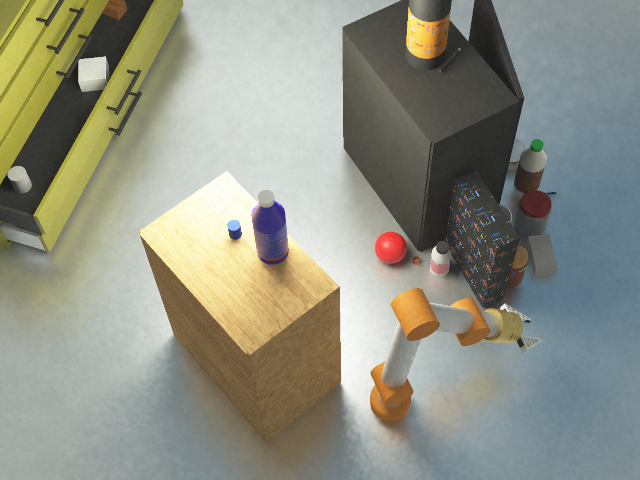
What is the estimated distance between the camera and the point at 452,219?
245.4 cm

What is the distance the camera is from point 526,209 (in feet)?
8.252

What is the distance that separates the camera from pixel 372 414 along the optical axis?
236.1 cm

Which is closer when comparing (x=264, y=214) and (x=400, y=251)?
(x=264, y=214)

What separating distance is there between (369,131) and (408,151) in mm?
202

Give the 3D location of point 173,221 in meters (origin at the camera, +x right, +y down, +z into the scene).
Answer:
(-0.295, -0.037, 2.081)

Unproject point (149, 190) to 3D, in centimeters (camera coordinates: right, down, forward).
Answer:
(-44.3, -12.9, 268.8)

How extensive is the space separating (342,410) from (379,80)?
2.464ft

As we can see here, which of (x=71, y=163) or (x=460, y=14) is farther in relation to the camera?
(x=460, y=14)

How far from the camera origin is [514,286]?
8.217 ft

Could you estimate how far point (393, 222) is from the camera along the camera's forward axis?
262.0 cm

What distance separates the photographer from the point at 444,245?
2.457 meters

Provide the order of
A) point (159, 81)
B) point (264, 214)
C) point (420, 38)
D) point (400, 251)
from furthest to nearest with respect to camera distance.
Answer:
point (159, 81)
point (400, 251)
point (420, 38)
point (264, 214)

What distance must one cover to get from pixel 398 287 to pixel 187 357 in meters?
0.536

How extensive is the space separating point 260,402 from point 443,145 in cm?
66.5

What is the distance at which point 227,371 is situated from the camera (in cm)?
218.9

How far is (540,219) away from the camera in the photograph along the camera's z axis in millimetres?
2521
